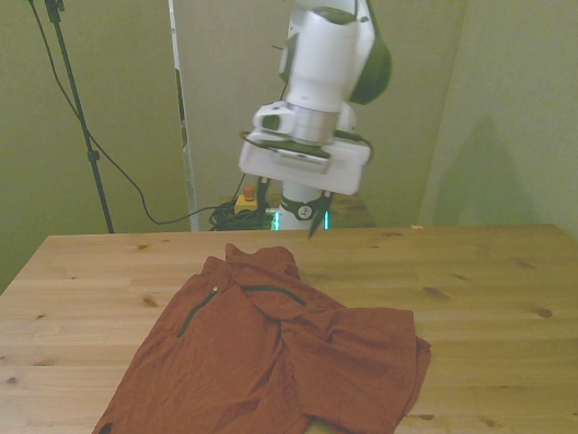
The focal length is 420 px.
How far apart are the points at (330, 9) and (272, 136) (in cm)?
18.7
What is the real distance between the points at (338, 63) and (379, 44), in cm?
14.2
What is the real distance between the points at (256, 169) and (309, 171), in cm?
8.7
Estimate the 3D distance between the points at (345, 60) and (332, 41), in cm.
3.3
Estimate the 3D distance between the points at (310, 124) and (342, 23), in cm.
13.4
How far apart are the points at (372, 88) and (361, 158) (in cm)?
11.9
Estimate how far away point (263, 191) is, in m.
0.73
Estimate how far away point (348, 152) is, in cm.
66.4
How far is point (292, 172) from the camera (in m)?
0.70
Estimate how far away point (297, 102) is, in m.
0.63
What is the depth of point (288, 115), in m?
0.64
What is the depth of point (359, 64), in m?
0.67
